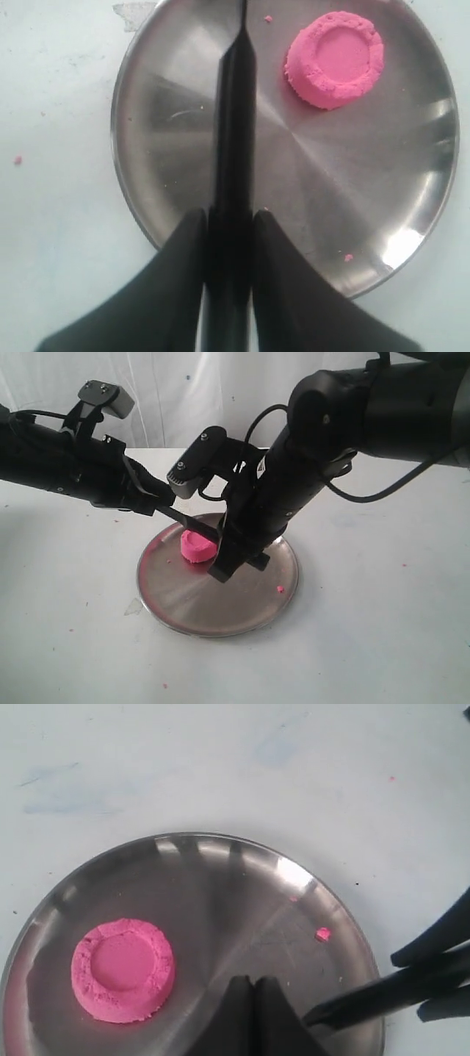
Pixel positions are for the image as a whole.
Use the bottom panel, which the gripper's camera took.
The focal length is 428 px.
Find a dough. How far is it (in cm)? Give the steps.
Position in the image: (122, 970)
Edge pixels: (123, 918), (123, 1023)
Apparent span = 1023 - 918 = 105 px
Real span: about 6.9 cm
Distance = focal length * real span / apparent span = 428 * 6.9 / 105 = 28.1 cm
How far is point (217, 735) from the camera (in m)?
0.462
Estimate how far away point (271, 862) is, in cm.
37.3
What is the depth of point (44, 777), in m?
0.389
